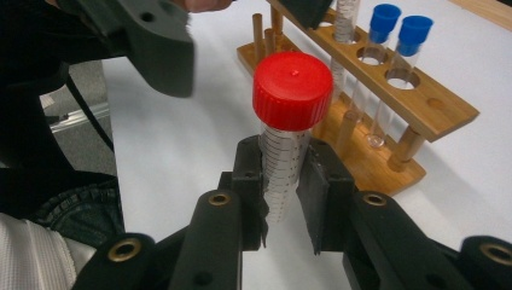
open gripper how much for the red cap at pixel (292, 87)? Around 1.6 centimetres across.
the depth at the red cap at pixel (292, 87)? Estimated at 5.5 centimetres.
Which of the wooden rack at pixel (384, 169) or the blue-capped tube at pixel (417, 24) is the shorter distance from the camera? I'd say the blue-capped tube.
